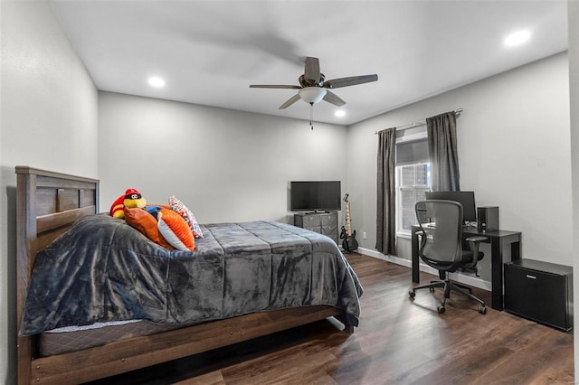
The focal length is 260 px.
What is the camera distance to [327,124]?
5434 mm

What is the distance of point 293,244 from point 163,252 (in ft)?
3.23

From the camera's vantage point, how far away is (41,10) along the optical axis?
1852mm

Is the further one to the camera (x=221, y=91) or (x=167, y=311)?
(x=221, y=91)

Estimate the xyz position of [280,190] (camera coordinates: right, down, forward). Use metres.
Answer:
(-0.18, -0.04, 4.93)

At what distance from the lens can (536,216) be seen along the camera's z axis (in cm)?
287

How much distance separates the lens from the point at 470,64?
2.95 meters

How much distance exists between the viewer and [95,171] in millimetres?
3473

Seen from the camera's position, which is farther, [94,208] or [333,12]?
[94,208]

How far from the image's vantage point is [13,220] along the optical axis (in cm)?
147

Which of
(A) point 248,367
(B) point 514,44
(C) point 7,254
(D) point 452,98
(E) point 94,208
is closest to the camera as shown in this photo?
(C) point 7,254

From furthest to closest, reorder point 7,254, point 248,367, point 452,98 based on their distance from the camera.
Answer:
1. point 452,98
2. point 248,367
3. point 7,254

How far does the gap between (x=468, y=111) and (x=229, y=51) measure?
3.14 m

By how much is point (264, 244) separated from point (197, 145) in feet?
8.95

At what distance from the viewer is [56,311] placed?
4.76 ft

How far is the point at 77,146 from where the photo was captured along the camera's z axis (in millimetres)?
2650

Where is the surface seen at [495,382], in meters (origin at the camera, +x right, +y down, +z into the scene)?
(1.35, 1.24, 1.70)

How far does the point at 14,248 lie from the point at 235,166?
3.21 m

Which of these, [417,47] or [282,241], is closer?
[282,241]

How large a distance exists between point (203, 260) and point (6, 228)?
1061 mm

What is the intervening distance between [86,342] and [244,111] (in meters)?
3.86

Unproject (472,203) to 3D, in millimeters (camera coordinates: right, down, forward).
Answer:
(2303, 142, 3264)

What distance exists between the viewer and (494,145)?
323 cm
